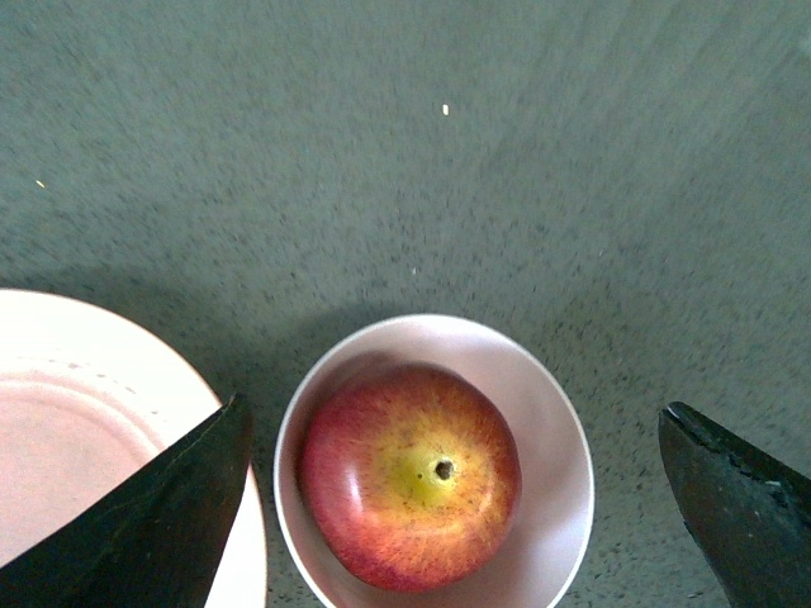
Query: my fingertips and the bowl at column 530, row 570: how far apart (mm)? Format: JSON
Result: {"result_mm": 113}
Query: The gripper must shift which way to line up with the plate at column 96, row 395, left or right? Format: JSON
Result: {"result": "left"}
Query: In the wrist-mounted camera's picture, how far above or below the tool's aim does the apple at column 409, row 471 appear (mm)? Format: JSON Count down as positive.
Result: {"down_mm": 49}
Query: what depth is the apple at column 409, row 471 at
[mm] Format: JSON
Result: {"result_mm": 153}
Query: The apple at column 409, row 471, left or right of the fingertips, and how much (mm)? Format: JSON Positive means right.
Result: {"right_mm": -7}
